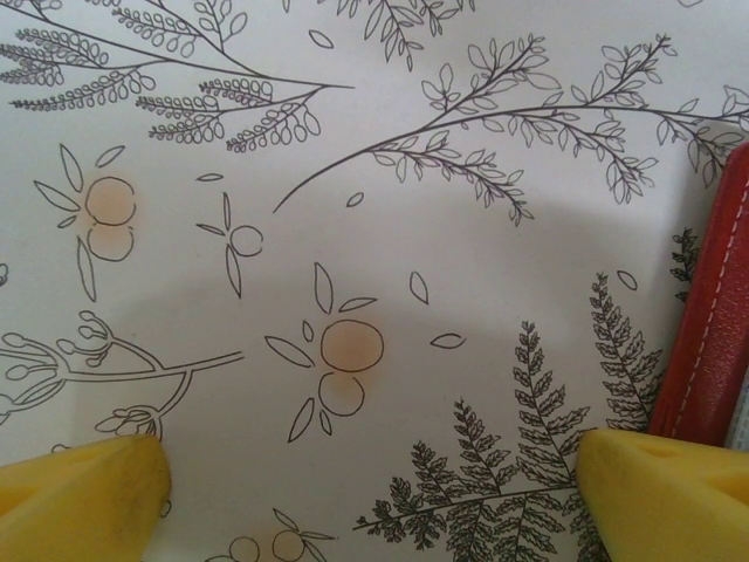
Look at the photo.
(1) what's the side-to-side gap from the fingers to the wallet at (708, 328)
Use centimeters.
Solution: right 6.2 cm
